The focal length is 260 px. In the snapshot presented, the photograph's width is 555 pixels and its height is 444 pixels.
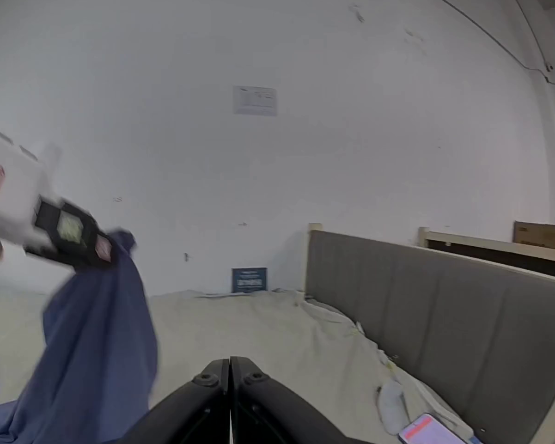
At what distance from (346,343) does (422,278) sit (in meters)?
0.28

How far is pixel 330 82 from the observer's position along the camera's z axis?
137.6cm

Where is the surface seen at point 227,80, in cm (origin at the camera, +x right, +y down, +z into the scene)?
(-23.0, -73.4, 121.7)

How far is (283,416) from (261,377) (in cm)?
2.1

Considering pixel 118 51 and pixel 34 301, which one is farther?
pixel 118 51

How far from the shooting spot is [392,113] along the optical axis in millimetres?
1501

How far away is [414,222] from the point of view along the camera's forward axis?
1.57 metres

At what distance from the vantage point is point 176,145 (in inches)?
45.62

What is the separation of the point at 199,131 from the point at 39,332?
1.09 m

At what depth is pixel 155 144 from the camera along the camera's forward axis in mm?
1131

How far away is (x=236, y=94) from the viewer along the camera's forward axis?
123.3 centimetres

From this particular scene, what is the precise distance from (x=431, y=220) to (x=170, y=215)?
161.7cm

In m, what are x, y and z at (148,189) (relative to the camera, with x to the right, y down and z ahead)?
(-0.601, -0.165, 1.128)

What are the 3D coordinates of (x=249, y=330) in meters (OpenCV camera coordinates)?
(-0.081, 0.337, 0.766)

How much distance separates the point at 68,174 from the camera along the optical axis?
3.286ft

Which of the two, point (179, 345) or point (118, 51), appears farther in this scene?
point (118, 51)

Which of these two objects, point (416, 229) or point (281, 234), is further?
point (416, 229)

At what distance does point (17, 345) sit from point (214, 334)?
2.055ft

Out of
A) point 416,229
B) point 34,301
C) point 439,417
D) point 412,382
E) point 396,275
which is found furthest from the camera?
point 416,229

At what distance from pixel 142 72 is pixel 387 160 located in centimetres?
143.7

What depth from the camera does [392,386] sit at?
1.405 ft

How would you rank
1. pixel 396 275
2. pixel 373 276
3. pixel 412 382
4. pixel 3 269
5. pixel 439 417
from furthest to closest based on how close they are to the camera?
1. pixel 3 269
2. pixel 373 276
3. pixel 396 275
4. pixel 412 382
5. pixel 439 417

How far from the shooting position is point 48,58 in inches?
35.83
